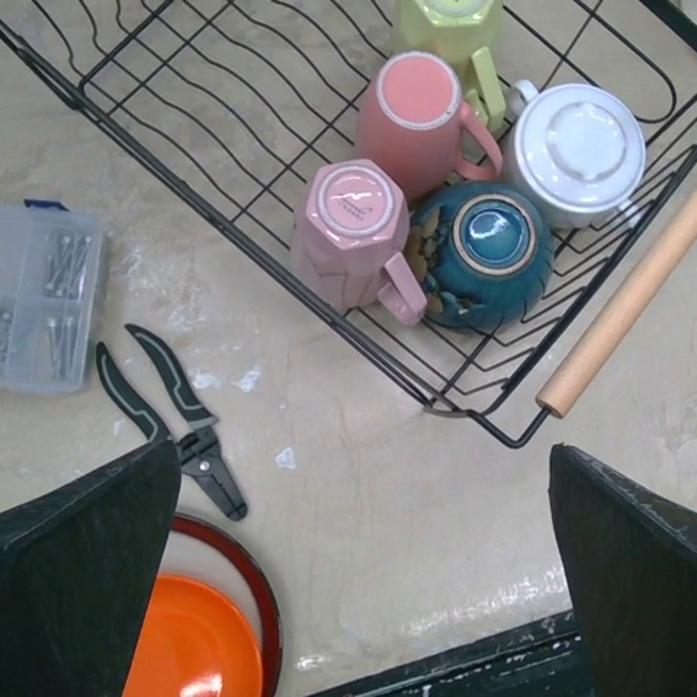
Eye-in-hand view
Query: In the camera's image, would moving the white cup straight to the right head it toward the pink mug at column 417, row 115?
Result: No.
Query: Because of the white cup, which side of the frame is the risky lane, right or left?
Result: Right.
